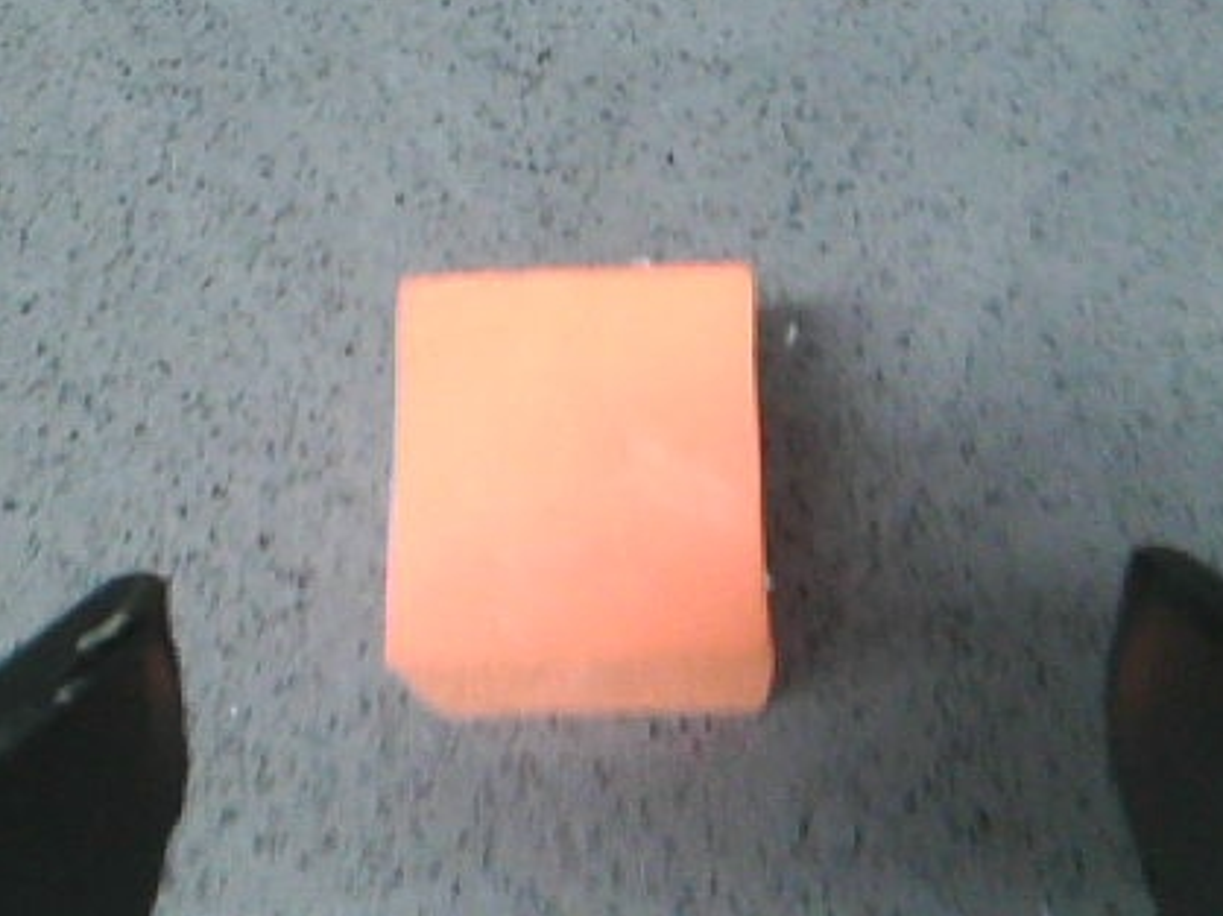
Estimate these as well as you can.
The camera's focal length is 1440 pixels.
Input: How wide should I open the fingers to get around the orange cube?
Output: 2.2 inches
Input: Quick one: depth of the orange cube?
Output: 8.7 inches
